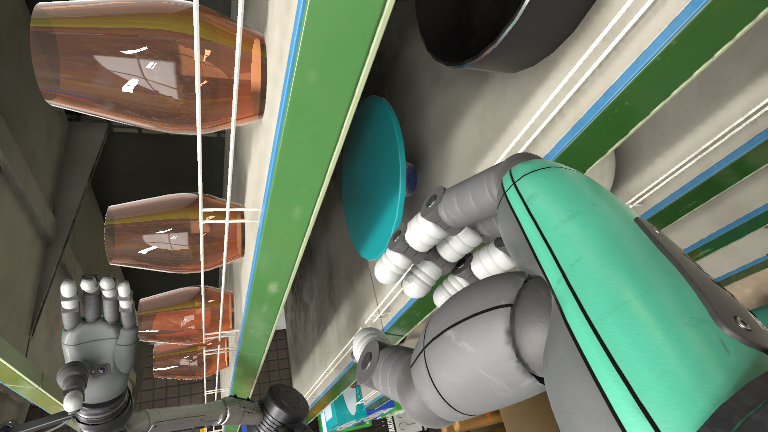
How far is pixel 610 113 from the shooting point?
357mm

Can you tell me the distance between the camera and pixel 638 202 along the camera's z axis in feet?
1.922

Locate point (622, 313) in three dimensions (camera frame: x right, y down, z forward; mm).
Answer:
(43, 18, 77)

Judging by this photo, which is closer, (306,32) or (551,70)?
(306,32)

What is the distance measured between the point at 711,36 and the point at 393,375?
1.077 feet

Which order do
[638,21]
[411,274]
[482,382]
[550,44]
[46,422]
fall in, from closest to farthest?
[482,382], [411,274], [638,21], [550,44], [46,422]

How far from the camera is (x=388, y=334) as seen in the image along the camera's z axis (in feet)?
2.618

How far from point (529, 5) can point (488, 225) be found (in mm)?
251

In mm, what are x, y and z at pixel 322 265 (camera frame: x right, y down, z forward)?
(-171, 138, 1194)

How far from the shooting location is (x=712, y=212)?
75.9 cm

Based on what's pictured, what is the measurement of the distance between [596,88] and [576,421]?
348 millimetres

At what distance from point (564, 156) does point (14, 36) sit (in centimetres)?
72.0

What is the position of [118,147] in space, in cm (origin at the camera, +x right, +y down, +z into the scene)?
(-56.3, -14.5, 90.9)

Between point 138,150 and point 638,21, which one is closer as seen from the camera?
point 638,21

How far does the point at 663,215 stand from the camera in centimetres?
58.8

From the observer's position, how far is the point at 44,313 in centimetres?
67.3

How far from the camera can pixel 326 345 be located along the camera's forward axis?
46.04 inches

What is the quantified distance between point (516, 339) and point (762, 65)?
1.879ft

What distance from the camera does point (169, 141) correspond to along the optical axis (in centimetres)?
92.7

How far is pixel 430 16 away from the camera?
51.6 cm

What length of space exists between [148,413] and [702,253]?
0.979 m

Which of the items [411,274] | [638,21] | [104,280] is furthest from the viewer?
[104,280]

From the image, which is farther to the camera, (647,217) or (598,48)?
(647,217)
